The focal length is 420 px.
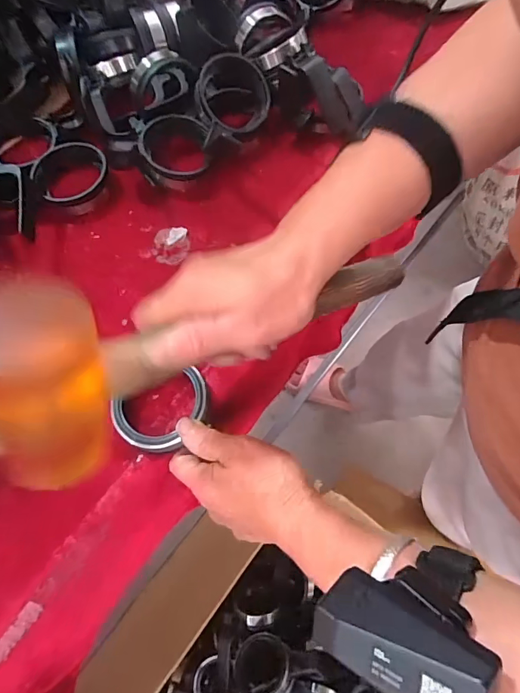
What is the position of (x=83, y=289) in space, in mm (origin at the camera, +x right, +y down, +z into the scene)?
(-154, -51, 371)

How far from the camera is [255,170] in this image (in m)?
0.43

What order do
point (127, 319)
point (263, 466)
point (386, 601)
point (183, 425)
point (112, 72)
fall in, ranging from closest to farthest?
point (386, 601), point (263, 466), point (183, 425), point (127, 319), point (112, 72)

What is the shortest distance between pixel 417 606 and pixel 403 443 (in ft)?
2.95

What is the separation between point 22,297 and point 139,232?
0.383 ft

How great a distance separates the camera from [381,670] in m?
0.17

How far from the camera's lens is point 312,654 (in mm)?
570

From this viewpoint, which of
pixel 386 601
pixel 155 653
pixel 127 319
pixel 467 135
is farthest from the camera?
pixel 155 653

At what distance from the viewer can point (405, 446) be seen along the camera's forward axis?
3.369 feet

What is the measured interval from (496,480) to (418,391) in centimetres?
32.9

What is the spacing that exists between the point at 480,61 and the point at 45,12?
0.46m

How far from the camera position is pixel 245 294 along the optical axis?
8.65 inches

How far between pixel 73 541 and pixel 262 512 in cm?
13.6

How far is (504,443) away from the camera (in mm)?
267

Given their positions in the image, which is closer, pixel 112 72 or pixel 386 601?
pixel 386 601

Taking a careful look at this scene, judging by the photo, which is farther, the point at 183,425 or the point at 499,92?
the point at 183,425

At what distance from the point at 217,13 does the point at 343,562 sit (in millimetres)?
573

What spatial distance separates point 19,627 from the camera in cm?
28.3

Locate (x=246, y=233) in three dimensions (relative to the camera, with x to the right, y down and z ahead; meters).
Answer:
(-0.012, -0.106, 0.390)

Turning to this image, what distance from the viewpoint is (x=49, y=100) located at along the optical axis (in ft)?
1.48

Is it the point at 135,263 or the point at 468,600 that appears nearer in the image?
the point at 468,600

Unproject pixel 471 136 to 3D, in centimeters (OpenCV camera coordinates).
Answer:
(11.5, -11.5, 22.1)

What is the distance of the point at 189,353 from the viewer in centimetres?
22.1
